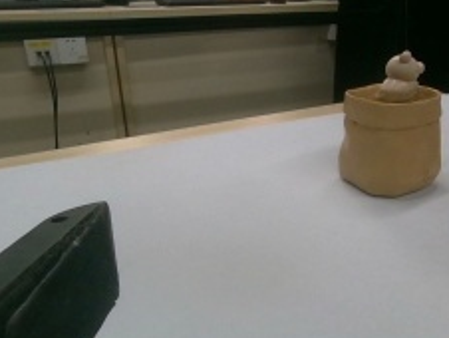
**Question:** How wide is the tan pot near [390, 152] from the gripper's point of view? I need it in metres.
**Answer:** 0.075 metres

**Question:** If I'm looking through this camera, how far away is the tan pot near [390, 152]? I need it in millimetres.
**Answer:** 328 millimetres

